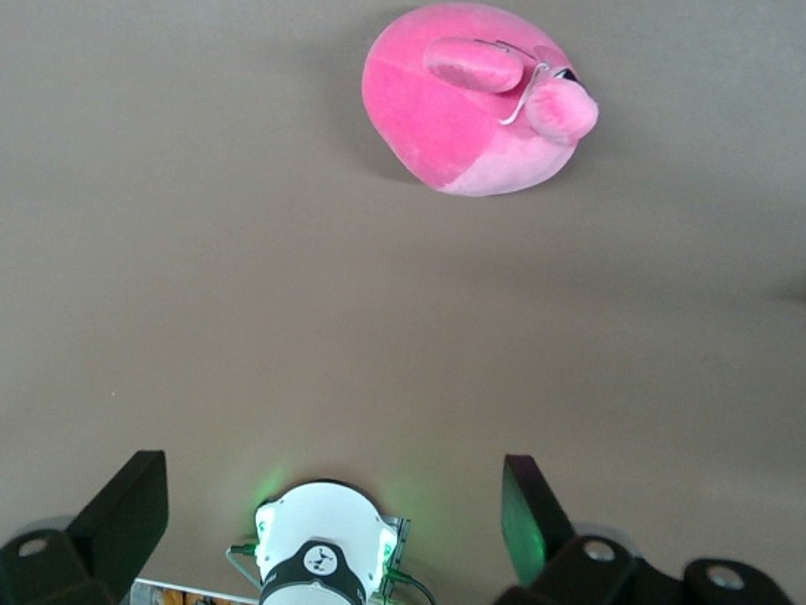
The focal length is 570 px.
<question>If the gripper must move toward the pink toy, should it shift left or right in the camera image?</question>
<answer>Right</answer>
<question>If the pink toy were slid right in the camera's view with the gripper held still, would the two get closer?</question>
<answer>No</answer>
